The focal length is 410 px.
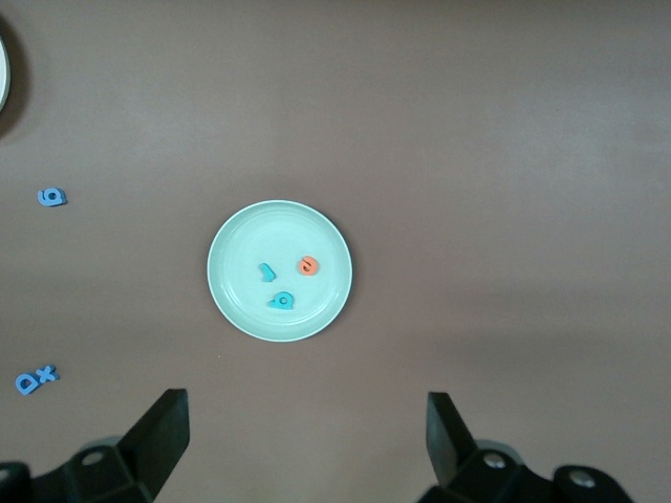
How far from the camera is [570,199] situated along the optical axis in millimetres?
558

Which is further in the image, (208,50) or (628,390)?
(628,390)

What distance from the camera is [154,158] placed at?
0.563 meters

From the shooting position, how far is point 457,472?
108mm

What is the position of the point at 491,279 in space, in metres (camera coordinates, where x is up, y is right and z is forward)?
(-0.037, 0.218, 0.577)

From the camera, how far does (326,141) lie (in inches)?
21.81

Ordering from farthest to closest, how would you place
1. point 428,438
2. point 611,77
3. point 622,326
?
1. point 622,326
2. point 611,77
3. point 428,438

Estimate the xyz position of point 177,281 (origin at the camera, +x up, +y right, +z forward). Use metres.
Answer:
(-0.041, -0.233, 0.589)

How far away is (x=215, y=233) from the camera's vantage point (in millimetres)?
576

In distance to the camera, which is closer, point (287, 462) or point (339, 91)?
point (339, 91)

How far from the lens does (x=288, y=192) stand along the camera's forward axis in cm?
56.5

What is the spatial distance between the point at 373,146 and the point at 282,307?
0.260m

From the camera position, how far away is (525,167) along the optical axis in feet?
1.814

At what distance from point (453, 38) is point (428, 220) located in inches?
9.53

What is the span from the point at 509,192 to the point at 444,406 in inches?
19.30

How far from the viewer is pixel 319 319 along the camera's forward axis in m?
0.576

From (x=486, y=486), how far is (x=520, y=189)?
0.531 m

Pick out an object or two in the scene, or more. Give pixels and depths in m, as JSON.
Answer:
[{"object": "green plate", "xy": [236, 246], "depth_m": 0.571}]
